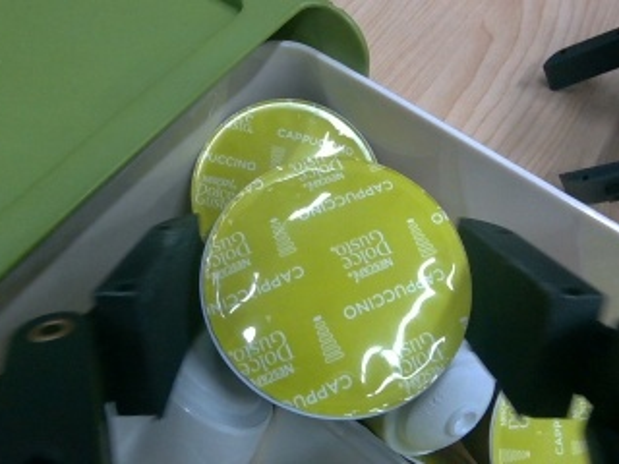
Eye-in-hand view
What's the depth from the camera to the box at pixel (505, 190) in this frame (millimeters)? 105 millimeters
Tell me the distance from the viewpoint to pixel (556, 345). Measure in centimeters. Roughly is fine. 7 centimeters
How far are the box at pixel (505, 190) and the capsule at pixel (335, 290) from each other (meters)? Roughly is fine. 0.06 meters
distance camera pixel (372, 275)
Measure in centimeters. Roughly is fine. 8 centimeters
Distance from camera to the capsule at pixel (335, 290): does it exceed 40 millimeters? yes
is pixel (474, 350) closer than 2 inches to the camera no
